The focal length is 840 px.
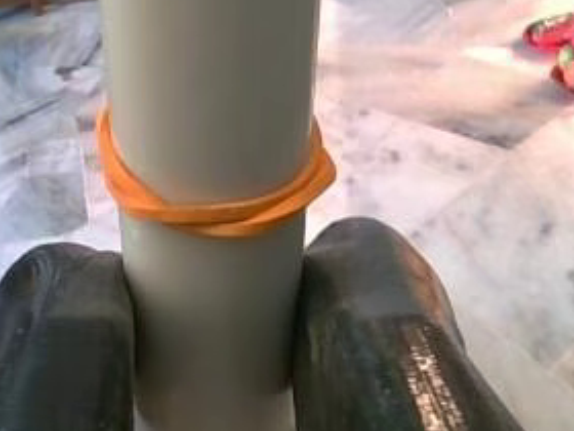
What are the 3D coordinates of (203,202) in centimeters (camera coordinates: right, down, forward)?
(-0.8, -0.1, 7.9)

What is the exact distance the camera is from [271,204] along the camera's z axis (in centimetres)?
8.1

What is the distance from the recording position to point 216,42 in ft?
0.230

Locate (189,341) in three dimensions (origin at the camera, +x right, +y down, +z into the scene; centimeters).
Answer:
(-1.1, 1.4, 8.9)

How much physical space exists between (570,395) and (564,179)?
1.514 feet

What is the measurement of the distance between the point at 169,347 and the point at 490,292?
1197 mm

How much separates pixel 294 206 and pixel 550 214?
52.78 inches

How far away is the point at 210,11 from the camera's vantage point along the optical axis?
0.225 feet

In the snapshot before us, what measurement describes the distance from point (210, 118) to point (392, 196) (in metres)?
1.423

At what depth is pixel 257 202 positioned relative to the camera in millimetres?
79

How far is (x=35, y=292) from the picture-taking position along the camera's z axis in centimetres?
8.7

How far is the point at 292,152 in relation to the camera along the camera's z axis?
0.263ft

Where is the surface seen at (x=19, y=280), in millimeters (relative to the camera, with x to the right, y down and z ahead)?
(-33, 8, 99)

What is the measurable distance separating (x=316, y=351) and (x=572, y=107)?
1607 millimetres

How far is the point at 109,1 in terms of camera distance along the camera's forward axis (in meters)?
0.072

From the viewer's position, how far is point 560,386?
1084mm

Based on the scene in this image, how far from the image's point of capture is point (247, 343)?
3.55 inches

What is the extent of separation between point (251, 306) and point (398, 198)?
1401mm
